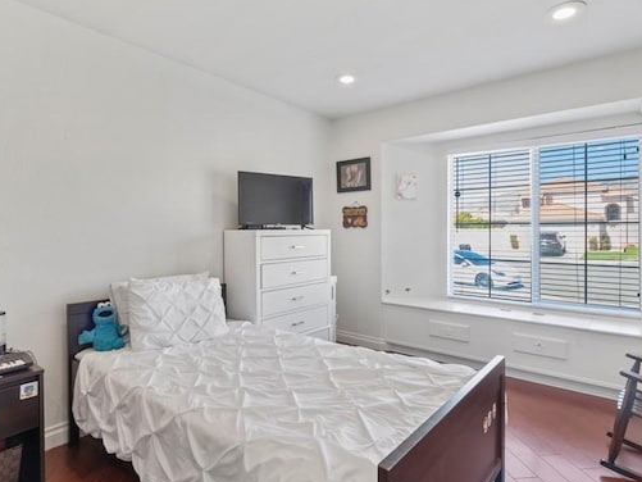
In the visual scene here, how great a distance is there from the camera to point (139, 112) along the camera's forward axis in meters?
2.74

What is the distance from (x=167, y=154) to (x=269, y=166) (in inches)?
43.0

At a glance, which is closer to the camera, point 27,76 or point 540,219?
point 27,76

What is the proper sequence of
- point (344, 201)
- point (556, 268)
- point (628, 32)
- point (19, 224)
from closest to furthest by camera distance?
point (19, 224) → point (628, 32) → point (556, 268) → point (344, 201)

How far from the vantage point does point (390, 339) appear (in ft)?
13.5

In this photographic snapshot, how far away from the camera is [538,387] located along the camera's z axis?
3.20 meters

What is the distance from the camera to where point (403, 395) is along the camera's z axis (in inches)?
64.2

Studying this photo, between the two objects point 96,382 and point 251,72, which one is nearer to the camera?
point 96,382

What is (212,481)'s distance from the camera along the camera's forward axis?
1.34 metres

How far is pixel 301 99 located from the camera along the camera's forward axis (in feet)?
12.7

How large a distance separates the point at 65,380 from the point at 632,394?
3.29 meters

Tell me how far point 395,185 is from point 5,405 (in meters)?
3.59

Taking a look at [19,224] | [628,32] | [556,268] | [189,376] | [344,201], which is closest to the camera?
[189,376]

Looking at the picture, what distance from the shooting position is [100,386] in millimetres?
1968

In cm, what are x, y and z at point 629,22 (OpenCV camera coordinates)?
(192, -135, 247)

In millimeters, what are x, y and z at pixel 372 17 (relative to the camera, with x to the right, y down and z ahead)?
(311, -1356, 2403)

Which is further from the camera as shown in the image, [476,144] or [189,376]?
[476,144]

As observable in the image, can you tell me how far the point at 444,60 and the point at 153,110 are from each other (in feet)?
7.21

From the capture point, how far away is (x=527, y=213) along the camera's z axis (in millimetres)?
3845

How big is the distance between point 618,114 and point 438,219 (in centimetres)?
177

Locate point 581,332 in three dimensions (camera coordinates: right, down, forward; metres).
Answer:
(2.03, 0.72, 3.06)

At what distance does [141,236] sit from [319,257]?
150 cm

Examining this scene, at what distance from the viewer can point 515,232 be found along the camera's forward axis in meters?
3.91
